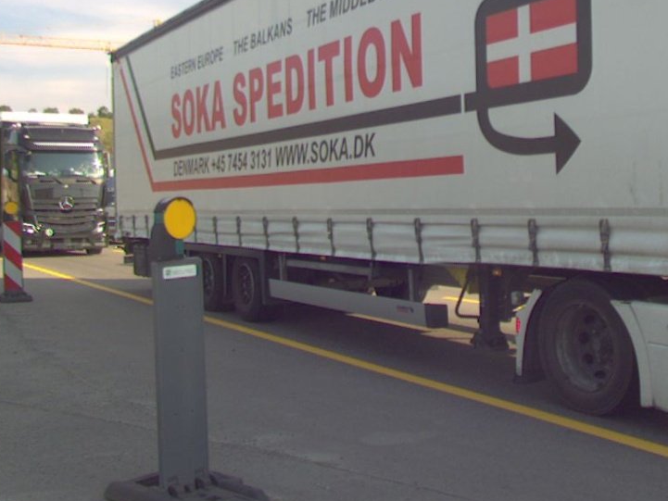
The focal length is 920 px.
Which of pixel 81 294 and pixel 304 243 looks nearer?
pixel 304 243

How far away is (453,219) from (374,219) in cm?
117

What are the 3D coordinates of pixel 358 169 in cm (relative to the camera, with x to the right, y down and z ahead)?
(22, -72, 848)

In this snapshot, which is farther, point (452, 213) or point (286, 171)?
point (286, 171)

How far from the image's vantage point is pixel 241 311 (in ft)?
37.0

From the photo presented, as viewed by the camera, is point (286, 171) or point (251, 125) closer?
point (286, 171)

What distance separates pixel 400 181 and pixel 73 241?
19.7m

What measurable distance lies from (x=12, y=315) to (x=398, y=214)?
8.01m

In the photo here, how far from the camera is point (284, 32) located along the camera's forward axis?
9731mm

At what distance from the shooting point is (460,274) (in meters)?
7.57

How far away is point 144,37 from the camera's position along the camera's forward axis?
542 inches

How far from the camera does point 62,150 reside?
25852 millimetres

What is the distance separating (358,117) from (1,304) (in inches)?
308

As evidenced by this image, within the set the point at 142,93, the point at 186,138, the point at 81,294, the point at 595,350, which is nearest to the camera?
the point at 595,350

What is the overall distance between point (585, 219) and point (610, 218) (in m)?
0.21

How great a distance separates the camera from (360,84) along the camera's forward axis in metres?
8.33

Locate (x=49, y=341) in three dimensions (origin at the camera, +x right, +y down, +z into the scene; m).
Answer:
(-3.20, 0.98, 10.60)

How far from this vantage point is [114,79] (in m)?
15.9

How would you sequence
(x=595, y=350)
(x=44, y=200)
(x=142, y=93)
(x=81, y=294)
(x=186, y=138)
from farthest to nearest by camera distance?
1. (x=44, y=200)
2. (x=81, y=294)
3. (x=142, y=93)
4. (x=186, y=138)
5. (x=595, y=350)

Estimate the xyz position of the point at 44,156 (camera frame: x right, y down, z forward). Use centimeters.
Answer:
(-793, -253, 2561)

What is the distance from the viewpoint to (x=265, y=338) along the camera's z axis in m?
10.4

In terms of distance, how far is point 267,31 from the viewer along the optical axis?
397 inches

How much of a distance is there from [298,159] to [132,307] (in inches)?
204
